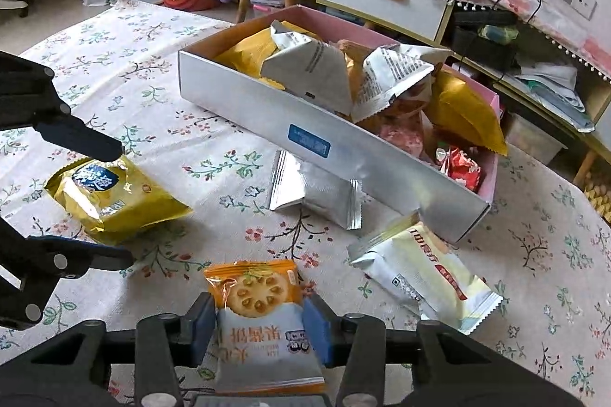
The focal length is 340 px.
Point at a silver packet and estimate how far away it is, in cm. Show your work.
Position in the image: (336, 198)
Edges: (272, 178), (362, 201)
Apparent size = √((362 - 272)² + (201 - 178)²) = 93 px
Actual size ≈ 6.0 cm
Distance = focal length · actual size / apparent size = 340 · 6.0 / 93 = 21.9 cm
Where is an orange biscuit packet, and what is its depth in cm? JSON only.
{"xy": [266, 352], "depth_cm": 13.0}
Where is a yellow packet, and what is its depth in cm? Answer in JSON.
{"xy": [115, 202], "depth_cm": 17.7}
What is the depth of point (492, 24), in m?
0.638
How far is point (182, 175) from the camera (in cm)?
23.3
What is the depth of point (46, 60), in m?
0.337
